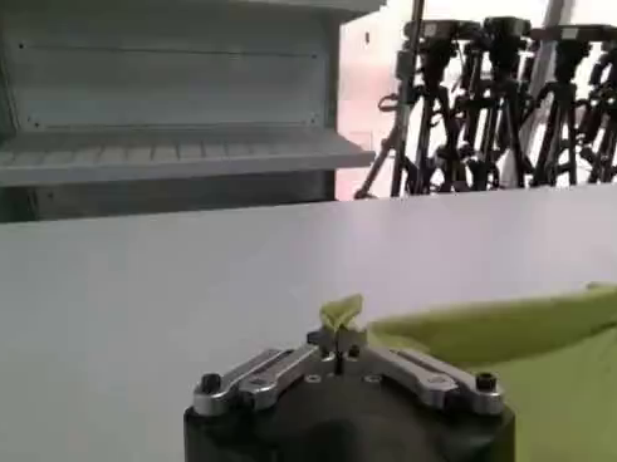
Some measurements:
Operator: camera to pixel (495, 182) distance pls
Options: 92.6 inches | 56.5 inches
Robot: 56.5 inches
Operator: Camera distance of the tabletop @ (133, 301)?
Options: 24.6 inches | 12.9 inches | 6.8 inches | 3.6 inches
Robot: 12.9 inches
Operator: What is the distance between the tabletop @ (133, 301) and pixel (230, 33), measured point to point?
Options: 41.6 inches | 21.8 inches
Robot: 41.6 inches
Operator: Which is farther from the spot the photo was taken from, pixel (344, 276) or pixel (103, 91)?
Options: pixel (344, 276) | pixel (103, 91)
Robot: pixel (103, 91)
Operator: Say how far pixel (103, 91) is from pixel (20, 441).
Options: 44.4 inches | 69.8 inches | 109.6 inches | 172.0 inches
Robot: 44.4 inches
Operator: Estimate how far from the lens pixel (20, 441) is.
Options: 4.8 inches | 14.3 inches | 8.3 inches | 2.8 inches
Robot: 8.3 inches
Operator: How far apart, point to point, are pixel (397, 259) and pixel (102, 332)?
Options: 17.9 inches | 10.5 inches
Robot: 10.5 inches
Operator: What's the additional depth of pixel (397, 259) compared with pixel (102, 332)?
Options: 21.6 inches | 4.6 inches | 10.0 inches
Robot: 4.6 inches
